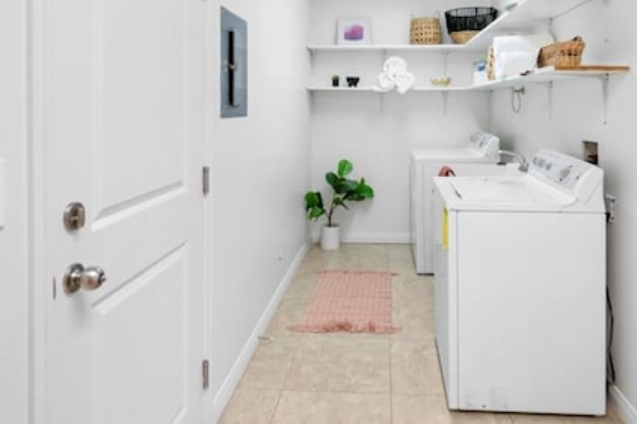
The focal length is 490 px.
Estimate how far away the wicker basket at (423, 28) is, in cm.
438.7
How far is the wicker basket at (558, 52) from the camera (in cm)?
204.3
